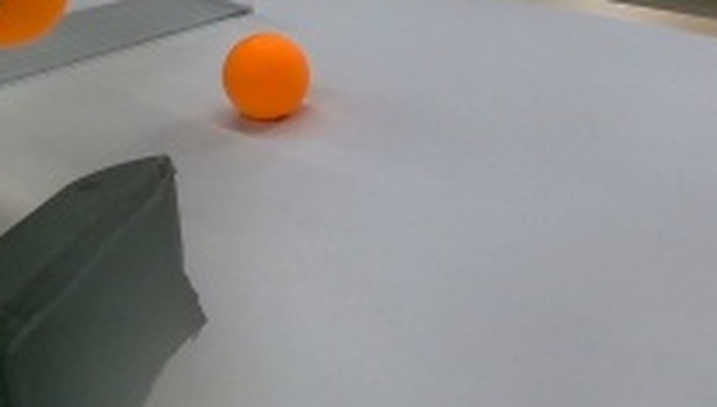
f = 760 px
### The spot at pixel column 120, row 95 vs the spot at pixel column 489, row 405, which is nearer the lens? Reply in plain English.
The spot at pixel column 489, row 405 sits closer.

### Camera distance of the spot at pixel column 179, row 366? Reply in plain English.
The camera is 221mm from the spot at pixel column 179, row 366.

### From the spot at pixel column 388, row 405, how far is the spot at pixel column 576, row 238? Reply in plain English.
That's roughly 96mm.

